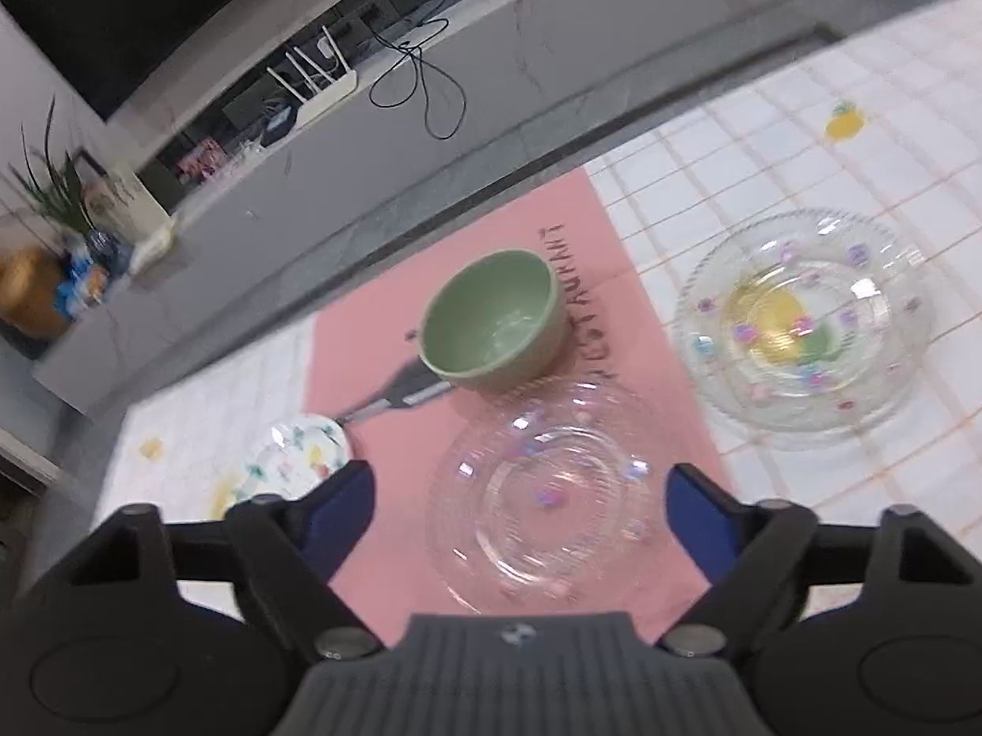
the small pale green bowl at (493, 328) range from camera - 0.395 metres
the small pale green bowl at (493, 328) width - 0.095 metres
